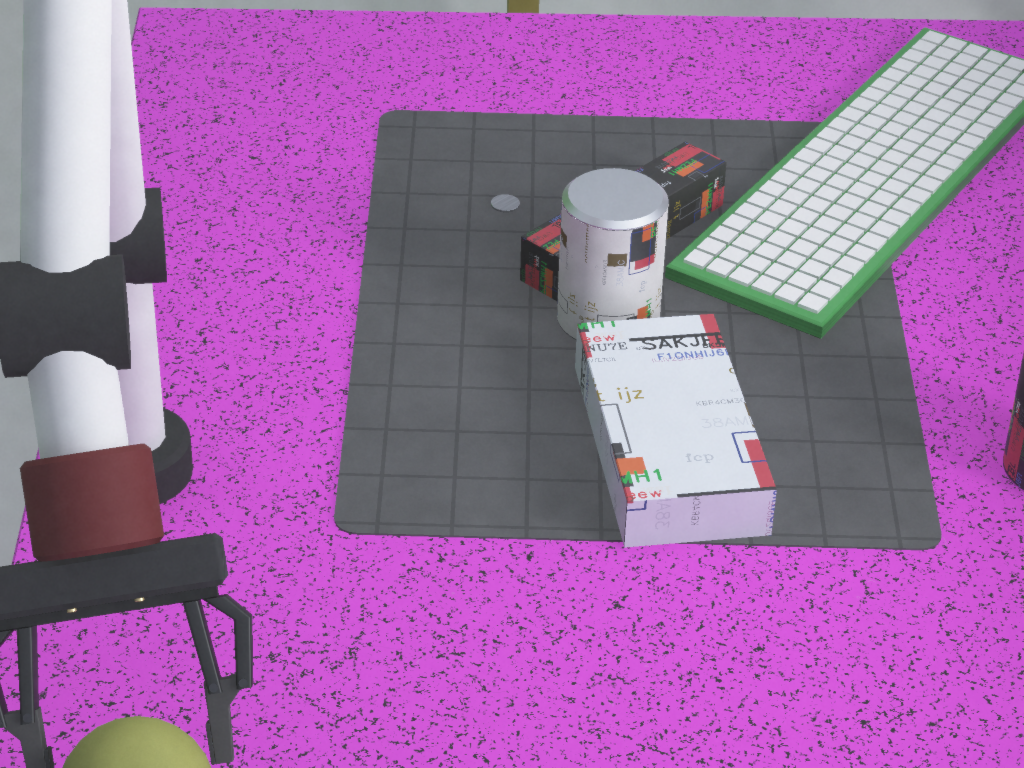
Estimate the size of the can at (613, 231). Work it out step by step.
Physical size ≈ 10.7 cm
Endpoints: (610, 320), (616, 168)
Apparent size = √((616 - 610)² + (320 - 168)²) = 152 px
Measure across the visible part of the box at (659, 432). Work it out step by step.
Physical size ≈ 10.2 cm
Endpoints: (598, 450), (747, 409)
Apparent size = √((747 - 598)² + (450 - 409)²) = 155 px
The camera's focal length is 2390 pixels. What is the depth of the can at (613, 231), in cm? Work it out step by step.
Distance from the camera = focal length × physical size / apparent size = 2390 × 10.7 / 152 = 168.2 cm
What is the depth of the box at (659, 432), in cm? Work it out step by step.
Distance from the camera = focal length × physical size / apparent size = 2390 × 10.2 / 155 = 157.3 cm
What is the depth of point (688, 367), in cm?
161.6
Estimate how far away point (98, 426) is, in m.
1.192
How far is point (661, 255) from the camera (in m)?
1.668
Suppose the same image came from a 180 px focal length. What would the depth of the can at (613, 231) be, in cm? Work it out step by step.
Distance from the camera = focal length × physical size / apparent size = 180 × 10.7 / 152 = 12.7 cm
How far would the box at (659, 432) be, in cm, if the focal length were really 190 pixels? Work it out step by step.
Distance from the camera = focal length × physical size / apparent size = 190 × 10.2 / 155 = 12.5 cm
